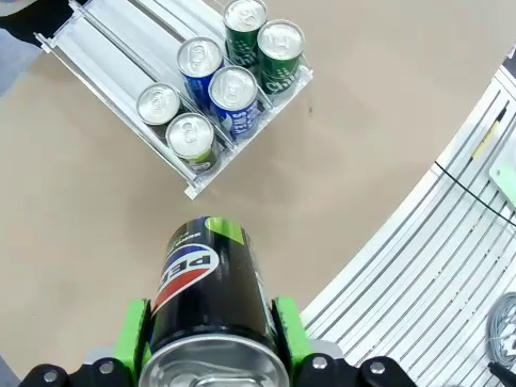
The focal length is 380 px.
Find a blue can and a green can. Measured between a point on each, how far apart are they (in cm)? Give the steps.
Blue can: pixel (235, 89), depth ≈ 39.8 cm
Green can: pixel (246, 11), depth ≈ 40.8 cm
Difference across the image ≈ 10.1 cm
Depth difference = 40.8 − 39.8 = 1.0 cm
Total distance = √(difference across the image² + depth difference²) = √(10.1² + 1.0²) = 10.1 cm
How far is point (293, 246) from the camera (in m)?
0.515
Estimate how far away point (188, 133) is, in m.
0.417
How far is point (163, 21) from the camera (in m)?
0.566
